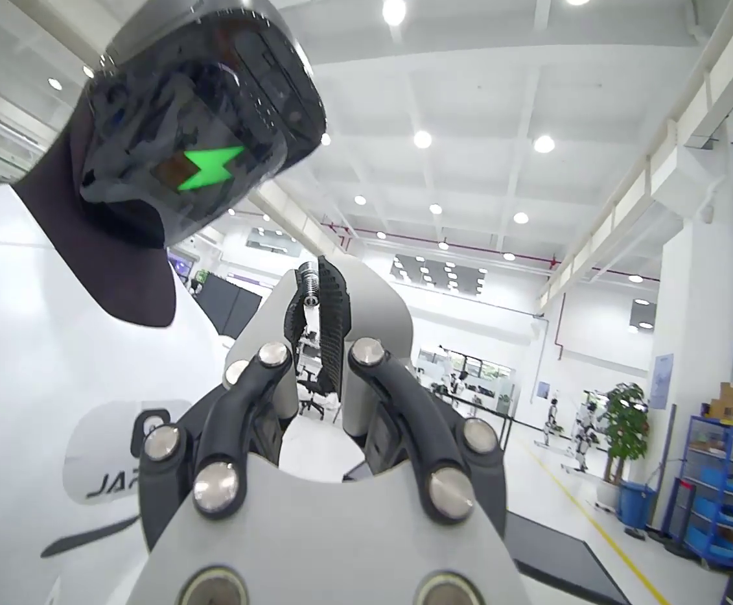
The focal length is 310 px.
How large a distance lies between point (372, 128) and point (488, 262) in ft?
13.086

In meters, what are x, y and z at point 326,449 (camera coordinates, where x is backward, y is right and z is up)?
(-2.942, -0.405, -1.360)

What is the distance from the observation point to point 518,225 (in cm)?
575.2

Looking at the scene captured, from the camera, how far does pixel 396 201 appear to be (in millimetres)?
5946

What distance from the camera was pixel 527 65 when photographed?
2.989 metres

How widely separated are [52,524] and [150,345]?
11.7 cm

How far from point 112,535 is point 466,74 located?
4.271 m

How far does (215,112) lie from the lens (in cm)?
22.6

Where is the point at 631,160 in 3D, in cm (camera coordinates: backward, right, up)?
(-384.4, 331.3, 176.0)

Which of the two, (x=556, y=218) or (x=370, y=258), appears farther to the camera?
(x=370, y=258)

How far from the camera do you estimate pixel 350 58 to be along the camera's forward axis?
3.272 metres

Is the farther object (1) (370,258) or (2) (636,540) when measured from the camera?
(1) (370,258)

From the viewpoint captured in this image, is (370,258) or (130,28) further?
(370,258)

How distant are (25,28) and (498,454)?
5958mm

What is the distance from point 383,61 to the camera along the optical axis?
3261 millimetres

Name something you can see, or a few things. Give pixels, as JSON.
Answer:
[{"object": "small threaded metal bolt", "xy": [308, 287]}]

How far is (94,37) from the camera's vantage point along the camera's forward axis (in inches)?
113.27

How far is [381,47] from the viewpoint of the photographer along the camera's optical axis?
318.8 centimetres
